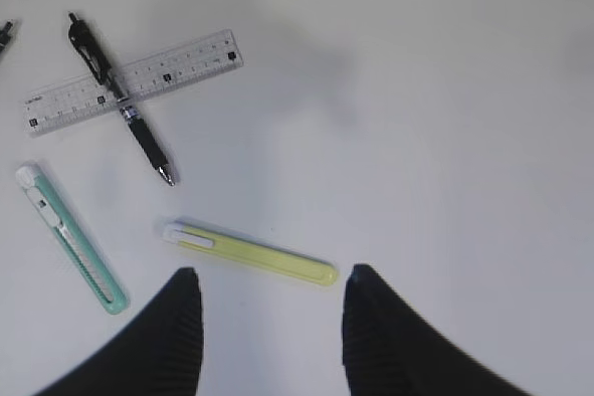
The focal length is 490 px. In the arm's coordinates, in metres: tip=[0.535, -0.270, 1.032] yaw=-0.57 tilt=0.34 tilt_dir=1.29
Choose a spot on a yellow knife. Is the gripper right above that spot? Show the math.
Yellow knife: pixel (250, 253)
Going straight down, the gripper lands at: (296, 179)
Offset right in the picture: about -0.032 m
Offset up in the picture: about -0.052 m
Picture right, in the arm's axes = (cos(yaw), sin(yaw)) = (cos(-0.57), sin(-0.57)) = (0.842, -0.540)
Picture up, in the arm's axes = (-sin(yaw), cos(yaw)) = (0.540, 0.842)
Move = offset right * picture right + offset up * picture up = -0.032 * (0.842, -0.540) + (-0.052) * (0.540, 0.842) = (-0.055, -0.027) m
New position = tip + move = (0.535, -0.270) + (-0.055, -0.027) = (0.480, -0.297) m
Length of the move = sqrt((-0.055)^2 + (-0.027)^2) = 0.061 m
Lined up (within 0.02 m)? 0.061 >= 0.02, so no
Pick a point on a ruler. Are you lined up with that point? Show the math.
Ruler: pixel (137, 80)
Going straight down, the gripper lands at: (296, 179)
Offset right in the picture: about -0.117 m
Offset up in the picture: about 0.073 m
Picture right, in the arm's axes = (cos(yaw), sin(yaw)) = (cos(-0.57), sin(-0.57)) = (0.842, -0.540)
Picture up, in the arm's axes = (-sin(yaw), cos(yaw)) = (0.540, 0.842)
Move = offset right * picture right + offset up * picture up = -0.117 * (0.842, -0.540) + 0.073 * (0.540, 0.842) = (-0.059, 0.125) m
New position = tip + move = (0.535, -0.270) + (-0.059, 0.125) = (0.476, -0.145) m
Length of the move = sqrt((-0.059)^2 + 0.125^2) = 0.138 m
Lined up (within 0.02 m)? 0.138 >= 0.02, so no
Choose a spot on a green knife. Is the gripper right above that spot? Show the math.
Green knife: pixel (71, 239)
Going straight down, the gripper lands at: (296, 179)
Offset right in the picture: about -0.164 m
Offset up in the picture: about -0.044 m
Picture right, in the arm's axes = (cos(yaw), sin(yaw)) = (cos(-0.57), sin(-0.57)) = (0.842, -0.540)
Picture up, in the arm's axes = (-sin(yaw), cos(yaw)) = (0.540, 0.842)
Move = offset right * picture right + offset up * picture up = -0.164 * (0.842, -0.540) + (-0.044) * (0.540, 0.842) = (-0.162, 0.052) m
New position = tip + move = (0.535, -0.270) + (-0.162, 0.052) = (0.373, -0.218) m
Length of the move = sqrt((-0.162)^2 + 0.052^2) = 0.170 m
Lined up (within 0.02 m)? 0.170 >= 0.02, so no
